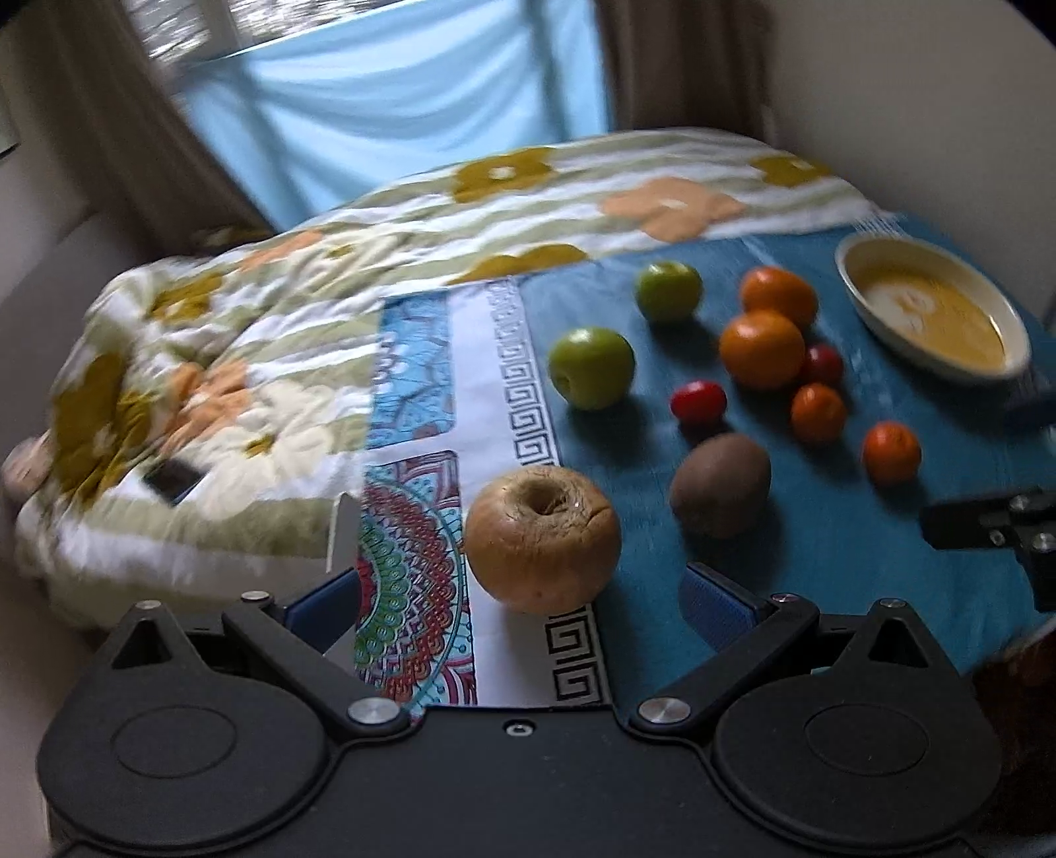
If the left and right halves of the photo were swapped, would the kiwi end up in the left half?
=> yes
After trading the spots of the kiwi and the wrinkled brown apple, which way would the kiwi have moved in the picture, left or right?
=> left
